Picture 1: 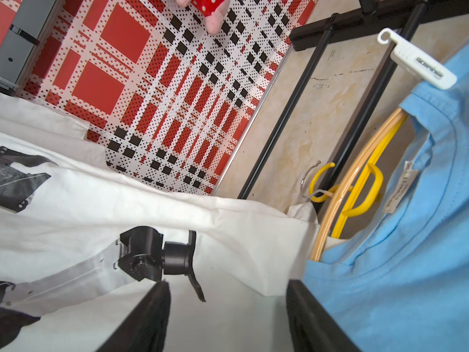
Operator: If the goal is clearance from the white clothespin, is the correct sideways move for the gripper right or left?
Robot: left
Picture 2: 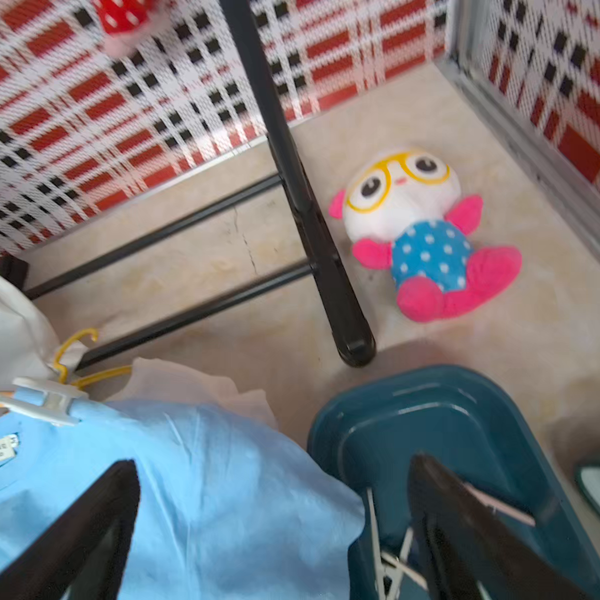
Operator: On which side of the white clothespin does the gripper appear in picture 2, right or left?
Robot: right
